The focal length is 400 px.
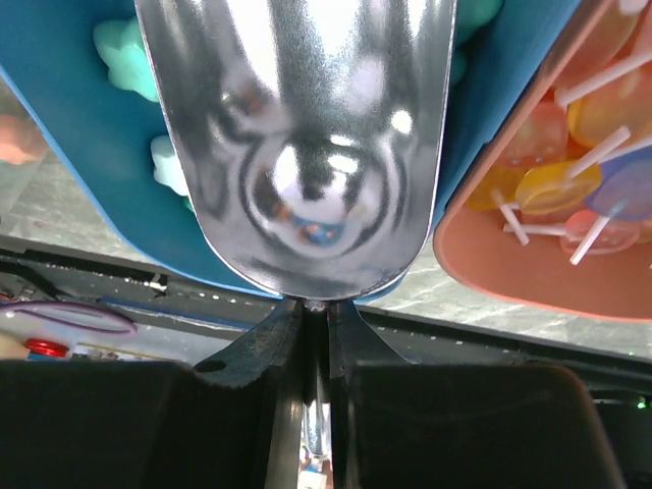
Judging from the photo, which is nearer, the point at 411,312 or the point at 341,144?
the point at 341,144

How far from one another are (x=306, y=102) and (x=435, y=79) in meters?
0.02

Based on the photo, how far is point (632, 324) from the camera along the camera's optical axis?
236 millimetres

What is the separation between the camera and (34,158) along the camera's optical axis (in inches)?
5.92

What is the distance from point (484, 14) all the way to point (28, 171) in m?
0.17

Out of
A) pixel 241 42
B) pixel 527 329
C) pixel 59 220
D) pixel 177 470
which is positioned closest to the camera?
pixel 177 470

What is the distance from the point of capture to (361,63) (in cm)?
6.8

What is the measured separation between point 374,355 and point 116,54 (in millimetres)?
90

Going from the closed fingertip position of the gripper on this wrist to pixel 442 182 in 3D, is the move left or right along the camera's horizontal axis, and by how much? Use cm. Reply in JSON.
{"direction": "right", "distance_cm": 3.1}

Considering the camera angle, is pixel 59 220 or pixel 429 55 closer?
pixel 429 55

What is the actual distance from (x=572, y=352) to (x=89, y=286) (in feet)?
1.32

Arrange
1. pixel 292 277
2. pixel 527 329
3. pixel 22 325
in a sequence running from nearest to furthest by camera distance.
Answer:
pixel 292 277 → pixel 527 329 → pixel 22 325

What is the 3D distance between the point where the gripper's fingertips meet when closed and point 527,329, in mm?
187

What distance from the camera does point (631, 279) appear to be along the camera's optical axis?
135 mm

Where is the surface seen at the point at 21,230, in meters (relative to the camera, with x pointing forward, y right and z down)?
(0.269, -0.211, -0.008)

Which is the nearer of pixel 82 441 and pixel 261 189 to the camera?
pixel 82 441

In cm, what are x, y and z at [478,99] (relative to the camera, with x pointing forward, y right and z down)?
(8.3, 3.0, -3.0)

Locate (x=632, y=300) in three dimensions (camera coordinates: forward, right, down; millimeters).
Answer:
(133, 100, 19)

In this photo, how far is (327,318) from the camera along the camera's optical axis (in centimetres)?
10.9

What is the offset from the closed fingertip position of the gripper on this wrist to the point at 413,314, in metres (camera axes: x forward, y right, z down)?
(0.130, 0.061, 0.032)

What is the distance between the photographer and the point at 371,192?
0.277 feet

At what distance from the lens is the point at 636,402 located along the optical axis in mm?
317

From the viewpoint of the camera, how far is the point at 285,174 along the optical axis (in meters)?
0.08

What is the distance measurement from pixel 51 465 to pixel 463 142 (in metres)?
0.09

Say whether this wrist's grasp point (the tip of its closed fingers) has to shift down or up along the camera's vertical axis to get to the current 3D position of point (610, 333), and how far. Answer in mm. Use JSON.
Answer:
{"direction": "down", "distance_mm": 40}

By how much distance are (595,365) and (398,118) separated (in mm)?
333

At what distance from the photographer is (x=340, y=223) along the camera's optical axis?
8.9 cm
